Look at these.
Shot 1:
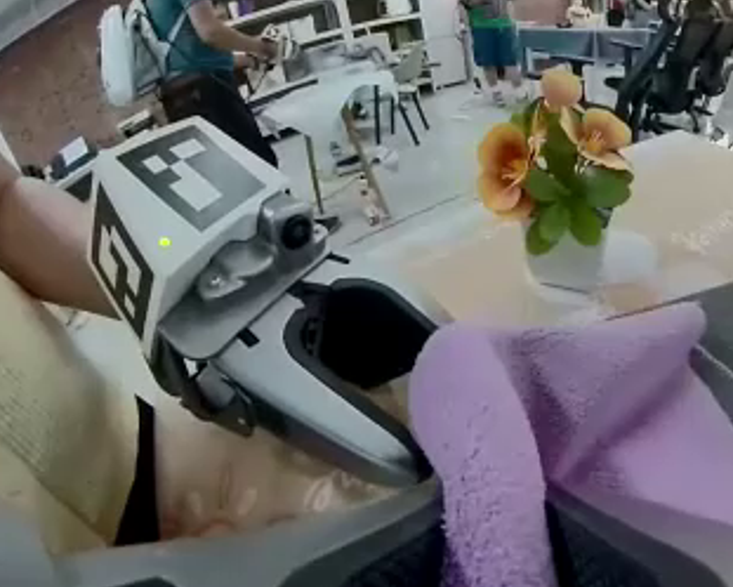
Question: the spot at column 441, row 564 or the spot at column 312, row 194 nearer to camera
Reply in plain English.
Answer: Should be the spot at column 441, row 564.

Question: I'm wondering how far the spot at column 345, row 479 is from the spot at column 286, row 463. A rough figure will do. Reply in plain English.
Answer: approx 47 millimeters

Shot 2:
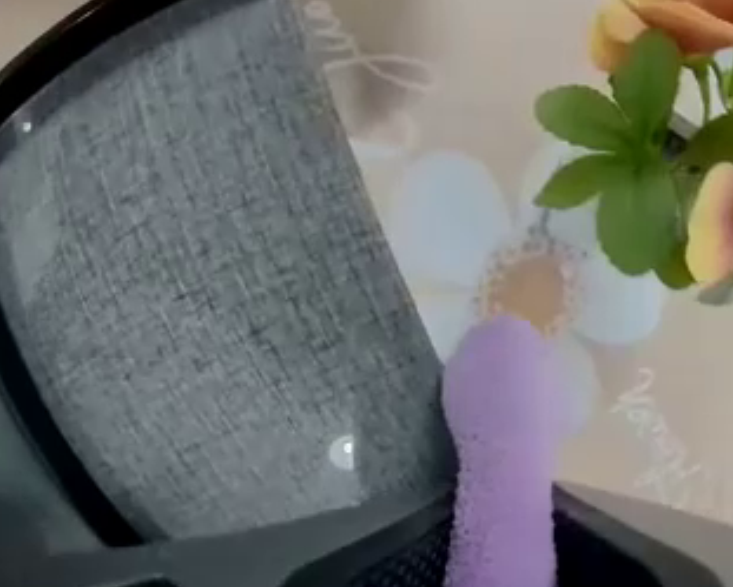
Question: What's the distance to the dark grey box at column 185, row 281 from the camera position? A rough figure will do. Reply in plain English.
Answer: Looks like 119 millimeters.

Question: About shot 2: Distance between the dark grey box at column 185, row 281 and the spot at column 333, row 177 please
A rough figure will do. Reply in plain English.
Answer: 57 millimeters

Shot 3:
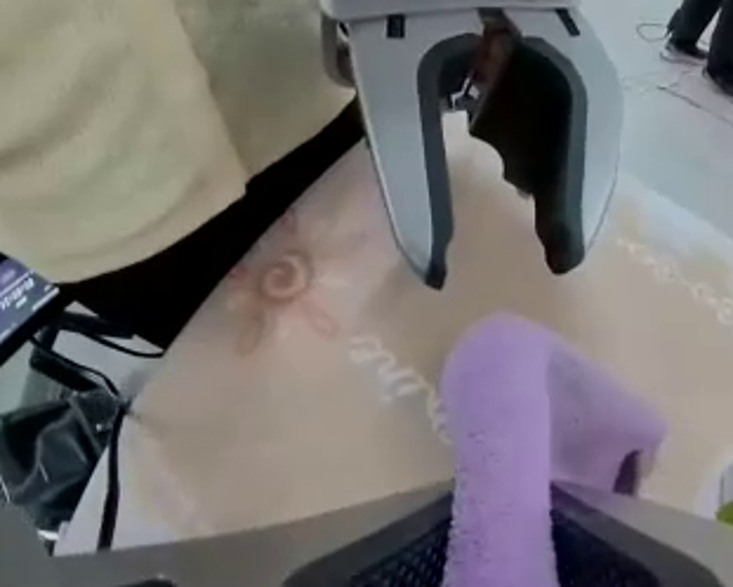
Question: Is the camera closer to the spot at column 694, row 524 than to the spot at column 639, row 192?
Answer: yes

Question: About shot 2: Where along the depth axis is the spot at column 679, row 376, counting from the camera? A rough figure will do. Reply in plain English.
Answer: 186 millimeters from the camera.

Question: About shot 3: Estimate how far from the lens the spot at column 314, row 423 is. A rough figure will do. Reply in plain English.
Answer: 220 millimeters or so.

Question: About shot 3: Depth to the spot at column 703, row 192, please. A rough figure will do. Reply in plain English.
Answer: 808 millimeters, roughly.

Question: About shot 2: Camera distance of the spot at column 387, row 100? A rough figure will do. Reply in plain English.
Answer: About 169 millimeters from the camera.

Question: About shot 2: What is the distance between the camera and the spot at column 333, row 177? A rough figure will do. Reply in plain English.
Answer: It's roughly 114 millimeters from the lens.

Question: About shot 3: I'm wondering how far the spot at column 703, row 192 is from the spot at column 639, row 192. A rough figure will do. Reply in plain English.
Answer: Close to 1118 millimeters.

